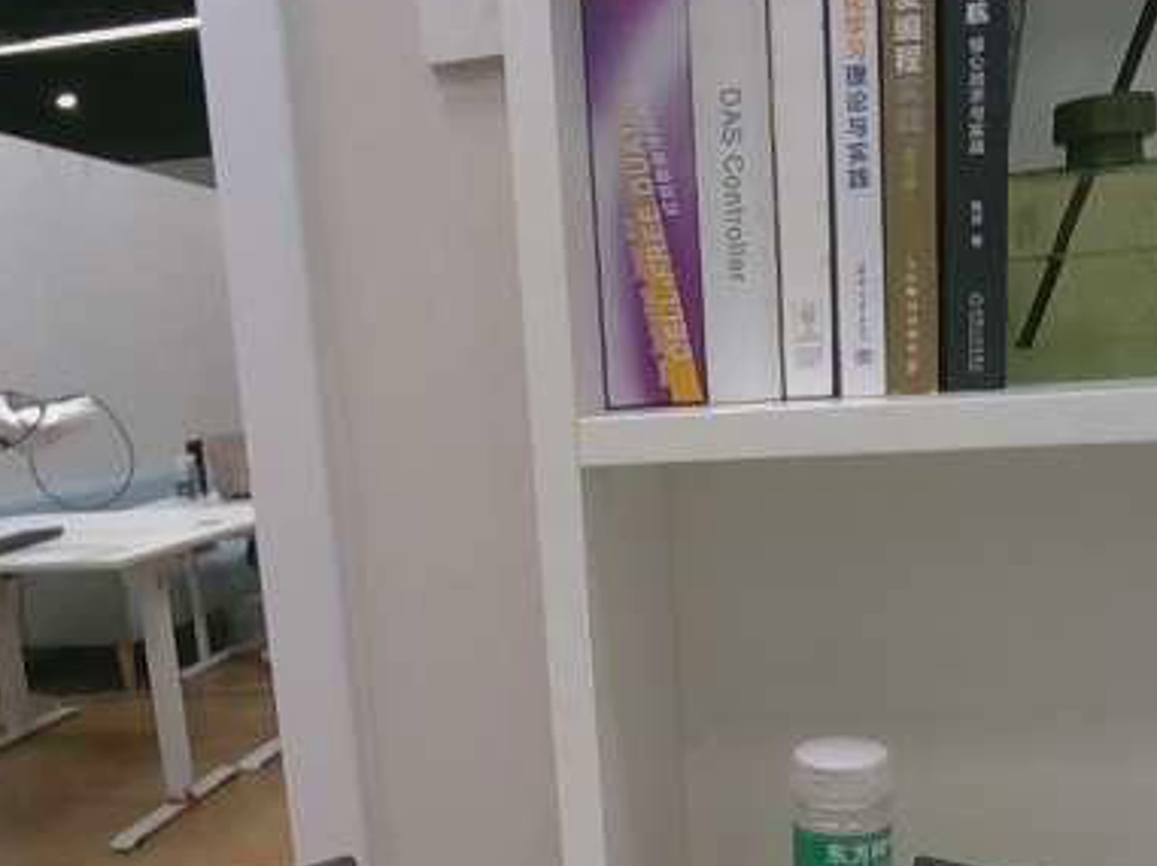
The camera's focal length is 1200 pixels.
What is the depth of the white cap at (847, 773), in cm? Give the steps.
Actual size ≈ 3.9 cm
Opposite edges: (794, 773), (891, 773)
Size in the image = 891 - 794 = 97 px
Depth = focal length * actual size / size in the image = 1200 * 3.9 / 97 = 48.2 cm
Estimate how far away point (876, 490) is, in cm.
66.5
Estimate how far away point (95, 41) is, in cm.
584.3
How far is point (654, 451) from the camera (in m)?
0.449
